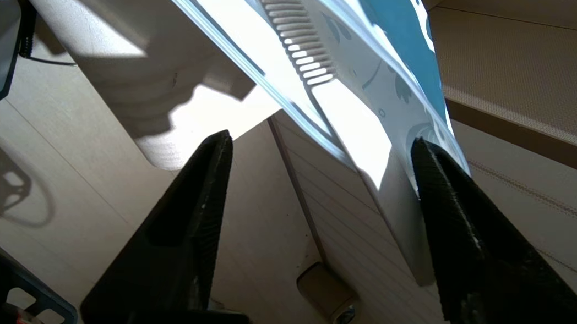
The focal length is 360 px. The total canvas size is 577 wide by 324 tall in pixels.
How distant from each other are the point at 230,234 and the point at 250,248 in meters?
0.137

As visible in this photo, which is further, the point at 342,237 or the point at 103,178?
the point at 342,237

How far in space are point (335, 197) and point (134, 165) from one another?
2.095 ft

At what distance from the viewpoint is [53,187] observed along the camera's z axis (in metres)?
0.960

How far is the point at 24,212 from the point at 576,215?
120.7 centimetres

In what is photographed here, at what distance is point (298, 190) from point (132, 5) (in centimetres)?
127.0

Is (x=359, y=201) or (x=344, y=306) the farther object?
(x=344, y=306)

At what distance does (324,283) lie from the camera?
1.769 metres

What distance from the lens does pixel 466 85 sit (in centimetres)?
27.1

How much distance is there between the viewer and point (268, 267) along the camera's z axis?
62.51 inches

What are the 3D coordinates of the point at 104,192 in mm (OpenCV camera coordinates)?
(-535, 89, 1040)

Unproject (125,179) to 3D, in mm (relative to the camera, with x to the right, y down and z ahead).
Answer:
(-479, 50, 1052)

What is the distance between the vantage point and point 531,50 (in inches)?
10.87

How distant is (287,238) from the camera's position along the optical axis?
157.3 cm

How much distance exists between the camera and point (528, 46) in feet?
0.921

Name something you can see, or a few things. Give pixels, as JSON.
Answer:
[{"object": "bag", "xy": [380, 84]}, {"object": "comb", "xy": [293, 30]}]

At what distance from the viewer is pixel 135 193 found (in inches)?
42.93
